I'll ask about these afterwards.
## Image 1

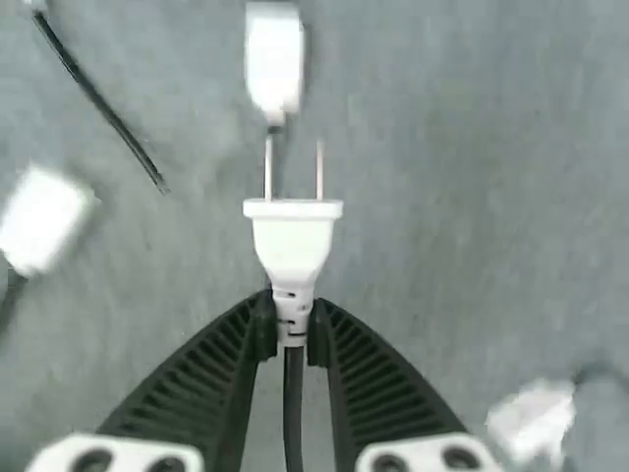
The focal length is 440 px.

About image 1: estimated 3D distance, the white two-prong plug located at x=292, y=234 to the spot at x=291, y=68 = 16 centimetres
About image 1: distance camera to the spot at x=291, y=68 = 25 centimetres
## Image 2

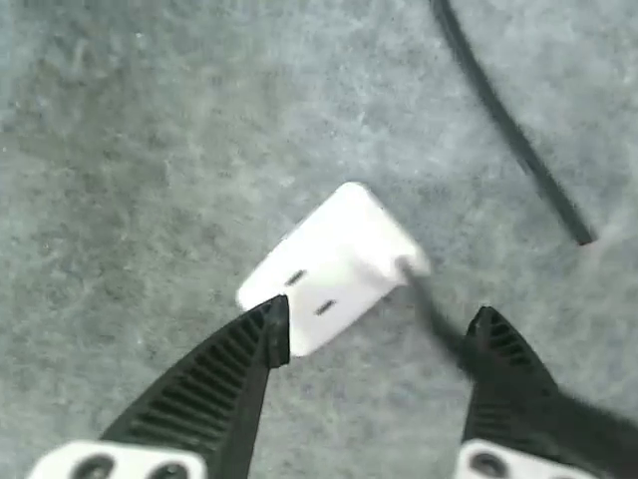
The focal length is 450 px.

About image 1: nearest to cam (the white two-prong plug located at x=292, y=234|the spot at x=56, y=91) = the white two-prong plug located at x=292, y=234
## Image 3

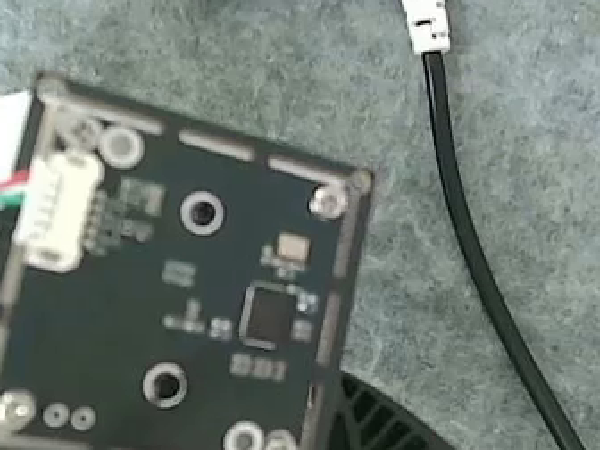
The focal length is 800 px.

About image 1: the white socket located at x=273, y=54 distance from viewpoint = 24 centimetres
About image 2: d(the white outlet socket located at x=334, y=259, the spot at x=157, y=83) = 8 centimetres
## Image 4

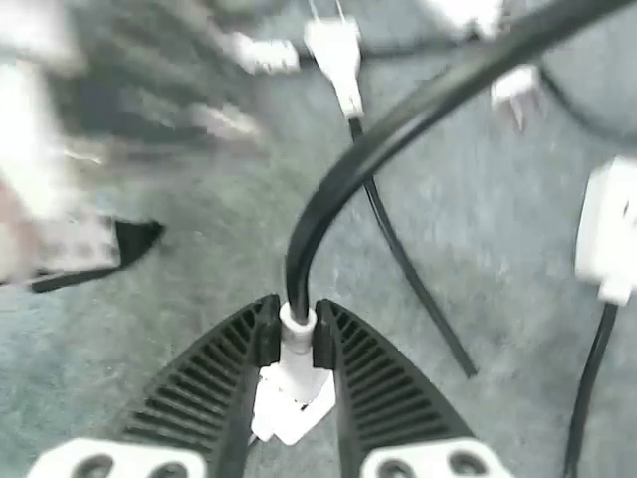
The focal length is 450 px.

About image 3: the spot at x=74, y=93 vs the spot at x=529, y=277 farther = the spot at x=529, y=277
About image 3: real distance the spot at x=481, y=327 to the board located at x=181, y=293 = 13 centimetres
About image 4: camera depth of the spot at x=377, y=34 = 22 centimetres
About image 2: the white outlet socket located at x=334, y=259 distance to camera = 14 centimetres
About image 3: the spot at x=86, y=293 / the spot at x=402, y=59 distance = 14 centimetres
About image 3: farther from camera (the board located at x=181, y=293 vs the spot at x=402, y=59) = the spot at x=402, y=59
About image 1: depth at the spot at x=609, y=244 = 31 centimetres
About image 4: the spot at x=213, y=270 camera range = 21 centimetres
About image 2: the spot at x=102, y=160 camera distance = 14 centimetres
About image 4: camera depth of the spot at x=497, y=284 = 21 centimetres
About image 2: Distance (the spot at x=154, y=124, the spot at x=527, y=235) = 12 centimetres
